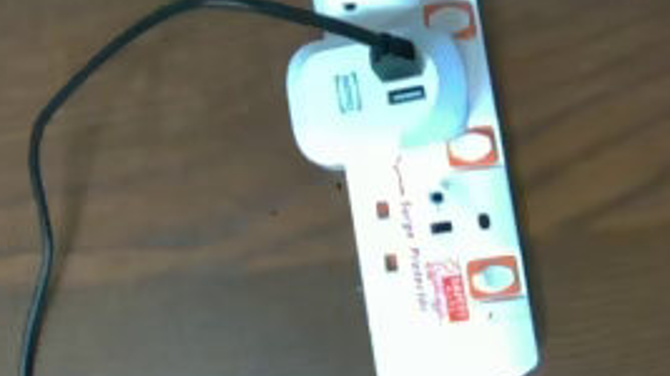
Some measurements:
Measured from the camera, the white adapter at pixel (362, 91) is 31.5cm away.
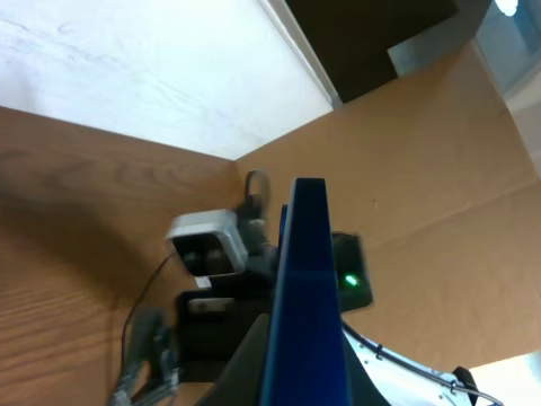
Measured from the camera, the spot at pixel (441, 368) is 96.0cm away.
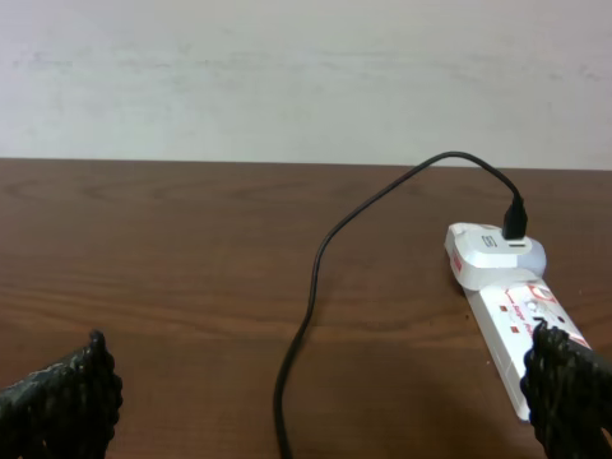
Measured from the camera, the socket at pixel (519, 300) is 30.6cm away.
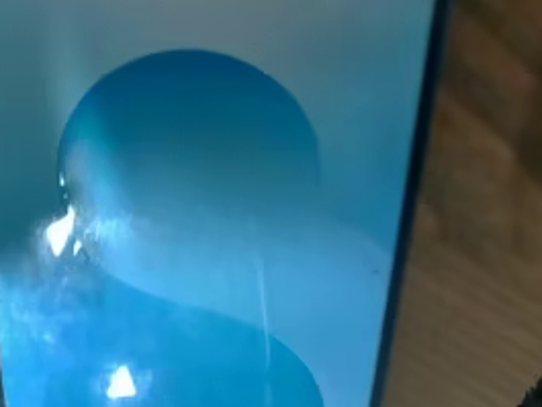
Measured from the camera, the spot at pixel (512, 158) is 12.3cm away.
